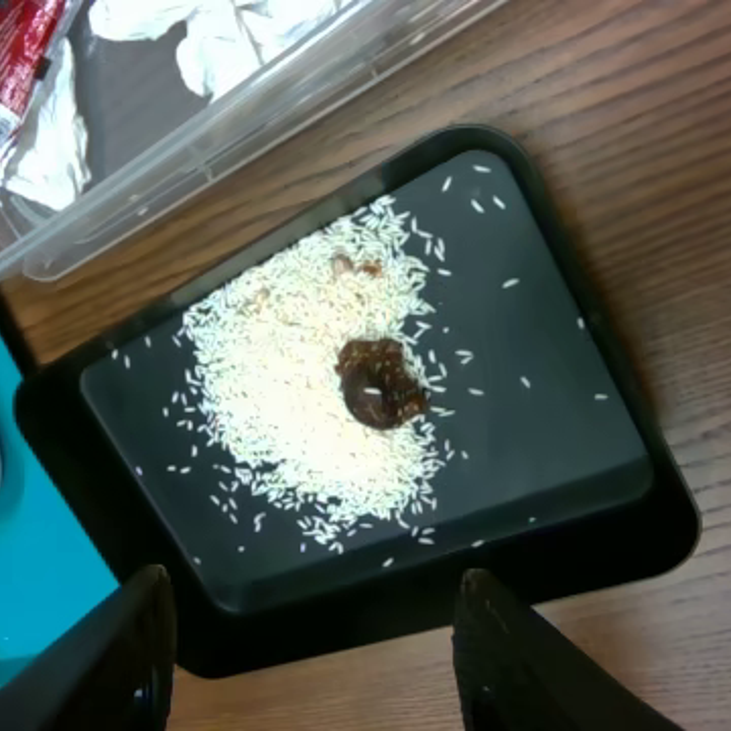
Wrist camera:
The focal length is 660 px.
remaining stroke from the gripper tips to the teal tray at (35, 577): 25.8 cm
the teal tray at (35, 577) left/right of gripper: left
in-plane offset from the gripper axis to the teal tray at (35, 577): left by 18.1 cm, down by 23.4 cm
